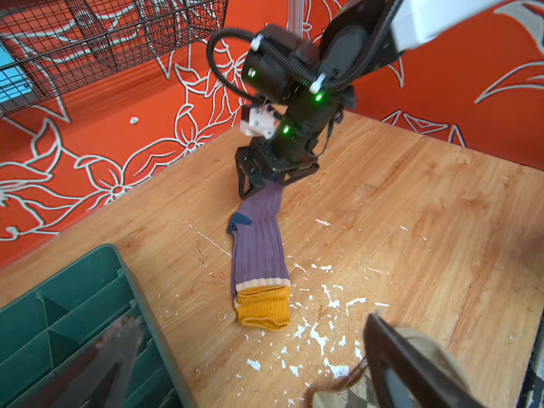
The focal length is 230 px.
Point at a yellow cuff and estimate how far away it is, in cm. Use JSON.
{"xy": [263, 302], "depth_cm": 35.6}
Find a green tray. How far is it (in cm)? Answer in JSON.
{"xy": [93, 301], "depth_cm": 33.9}
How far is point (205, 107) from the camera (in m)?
0.672
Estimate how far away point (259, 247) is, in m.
0.414
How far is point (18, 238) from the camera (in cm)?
50.2
